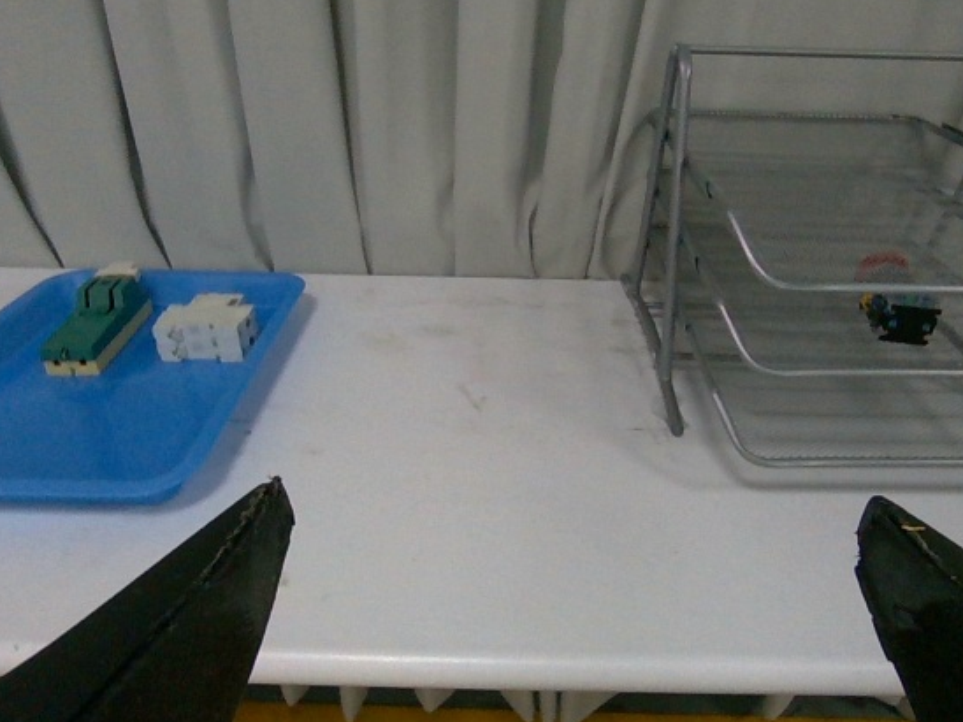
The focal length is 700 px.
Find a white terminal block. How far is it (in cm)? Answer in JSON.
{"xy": [206, 327], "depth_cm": 58.6}
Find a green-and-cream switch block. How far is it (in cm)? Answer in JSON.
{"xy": [94, 317], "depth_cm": 61.1}
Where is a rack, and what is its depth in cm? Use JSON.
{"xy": [670, 245], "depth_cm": 54.5}
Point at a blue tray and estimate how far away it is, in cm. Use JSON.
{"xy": [9, 438], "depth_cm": 51.6}
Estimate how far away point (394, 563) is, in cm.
42.1
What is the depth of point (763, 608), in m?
0.395
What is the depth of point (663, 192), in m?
0.657
